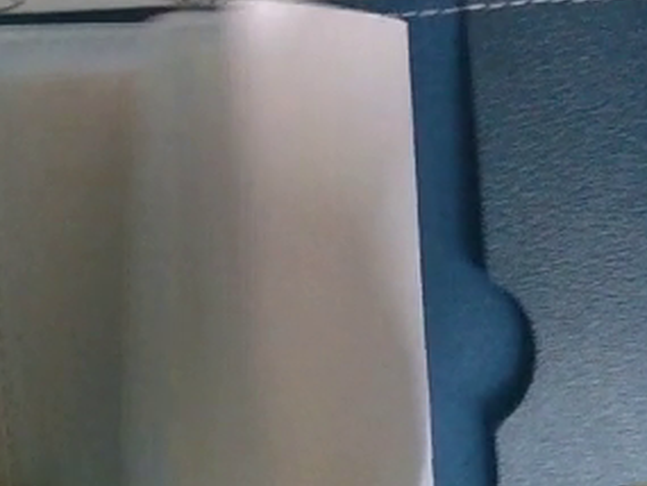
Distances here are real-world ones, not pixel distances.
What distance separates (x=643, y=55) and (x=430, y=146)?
1.32 inches

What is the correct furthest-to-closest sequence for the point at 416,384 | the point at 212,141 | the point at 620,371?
1. the point at 620,371
2. the point at 416,384
3. the point at 212,141

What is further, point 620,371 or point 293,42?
point 620,371

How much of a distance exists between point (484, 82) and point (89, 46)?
0.185ft

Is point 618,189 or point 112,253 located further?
point 618,189

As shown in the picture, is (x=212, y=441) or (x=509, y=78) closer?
(x=212, y=441)

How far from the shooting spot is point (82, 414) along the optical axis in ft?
0.312

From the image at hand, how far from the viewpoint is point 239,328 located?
9.1 cm

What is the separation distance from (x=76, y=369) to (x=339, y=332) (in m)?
0.029

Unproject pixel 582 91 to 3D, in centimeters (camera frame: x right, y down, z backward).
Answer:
(3.7, -2.1, -12.5)

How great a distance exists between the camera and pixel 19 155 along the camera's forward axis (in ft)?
0.293

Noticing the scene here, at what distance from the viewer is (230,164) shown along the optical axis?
8.8 centimetres

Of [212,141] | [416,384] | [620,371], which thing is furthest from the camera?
[620,371]

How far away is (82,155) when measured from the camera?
0.297ft

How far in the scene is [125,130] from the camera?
91mm

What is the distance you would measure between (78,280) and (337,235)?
28 millimetres

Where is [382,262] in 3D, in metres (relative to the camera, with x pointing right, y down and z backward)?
(0.007, 0.002, -0.103)

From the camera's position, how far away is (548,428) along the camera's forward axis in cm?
13.3

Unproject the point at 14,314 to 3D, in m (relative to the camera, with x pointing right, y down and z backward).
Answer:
(-0.032, 0.007, -0.092)

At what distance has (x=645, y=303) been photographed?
0.131 meters

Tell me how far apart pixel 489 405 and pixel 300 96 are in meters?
0.061

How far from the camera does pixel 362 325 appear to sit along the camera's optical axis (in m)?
0.101
